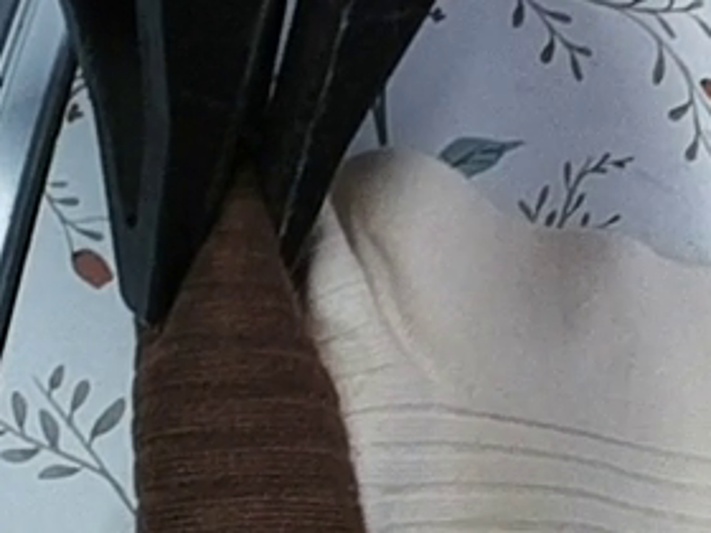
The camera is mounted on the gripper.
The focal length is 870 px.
From where the camera stands, is the surface at (463,105) or the surface at (90,79) closer? Reply in plain English.
Depth-wise, of the surface at (463,105) and the surface at (90,79), the nearer is the surface at (90,79).
How far off is the surface at (39,265) from whoever took this picture? Reply in plain English.
The distance between the lens and the surface at (39,265) is 149 mm.
whats closer to the camera the surface at (305,92) or the surface at (613,92)
Reply in plain English.
Of the surface at (305,92) and the surface at (613,92), the camera is closer to the surface at (305,92).
Estimate how far the surface at (305,92) lies from the surface at (463,105) in the physical scene. Reply in plain English.
As the crow flies, the surface at (463,105) to the surface at (305,92) is 74 mm.
Tell me the distance from the viewpoint to the surface at (351,315). Reply in plain English.
The surface at (351,315) appears at a camera distance of 142 mm.
Please tell me the depth of the surface at (440,229) as seen from the camera. Reply in plain English.
In this image, the depth of the surface at (440,229) is roughly 154 mm.
